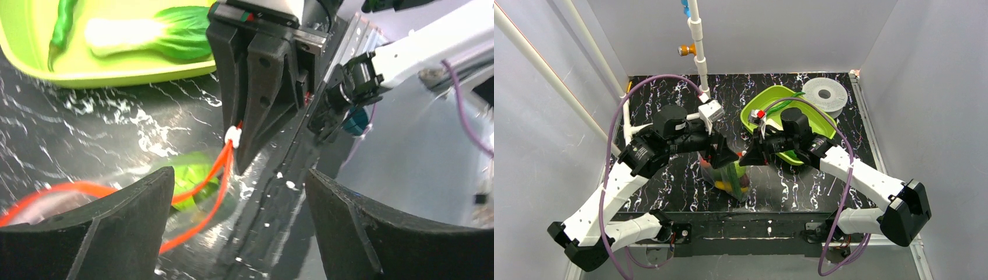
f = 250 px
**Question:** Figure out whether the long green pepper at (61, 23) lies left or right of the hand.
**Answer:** left

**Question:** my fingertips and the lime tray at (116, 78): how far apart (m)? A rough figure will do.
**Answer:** 0.31

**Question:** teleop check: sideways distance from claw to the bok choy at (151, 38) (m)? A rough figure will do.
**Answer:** left by 0.15

